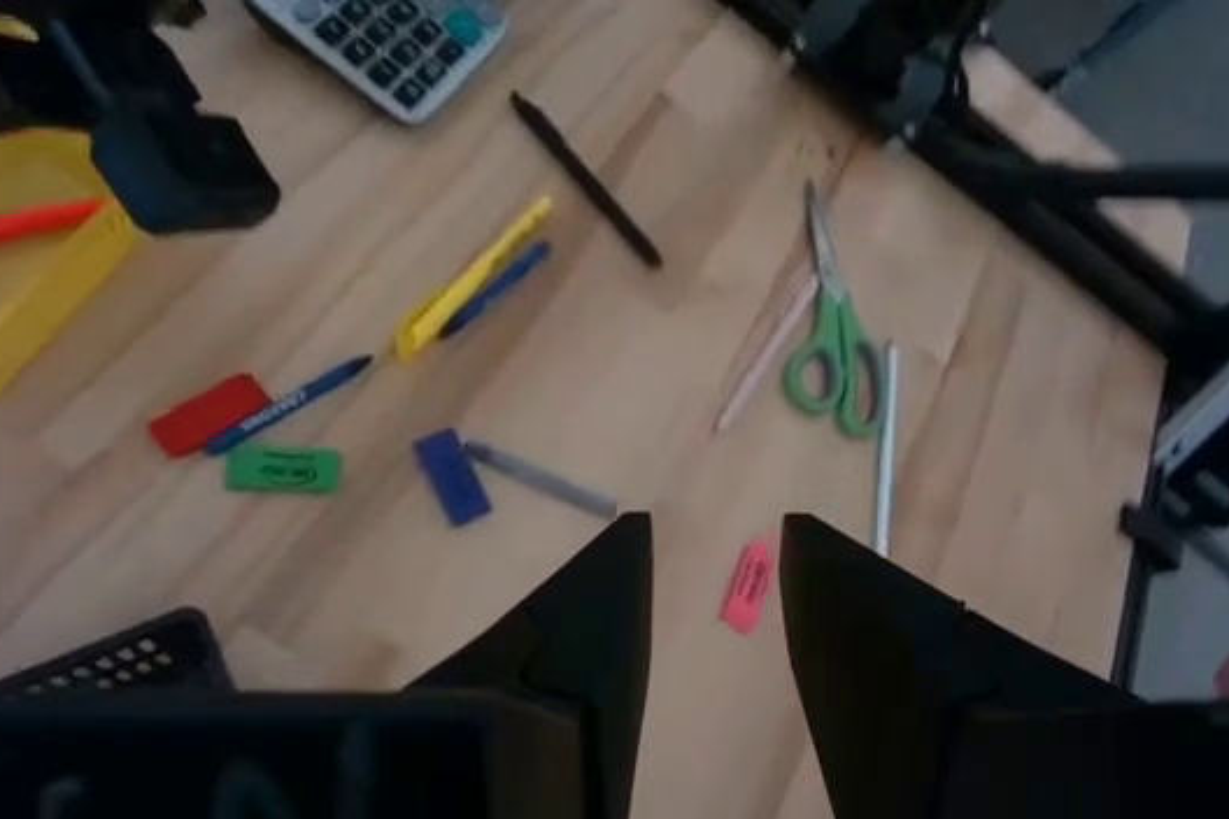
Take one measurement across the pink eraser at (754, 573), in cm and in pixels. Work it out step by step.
Physical size ≈ 5.1 cm
Edge pixels: (734, 629), (765, 543)
Size in the image = √((765 − 734)² + (629 − 543)²) = 91 px
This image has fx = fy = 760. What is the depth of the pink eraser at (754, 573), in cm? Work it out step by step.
Depth = focal length × physical size ÷ size in the image = 760 × 5.1 ÷ 91 = 42.6 cm
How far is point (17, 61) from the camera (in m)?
0.221
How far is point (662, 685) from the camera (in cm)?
39.1
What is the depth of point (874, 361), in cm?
51.2
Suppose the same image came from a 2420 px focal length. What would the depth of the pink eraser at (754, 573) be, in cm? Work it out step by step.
Depth = focal length × physical size ÷ size in the image = 2420 × 5.1 ÷ 91 = 135.6 cm
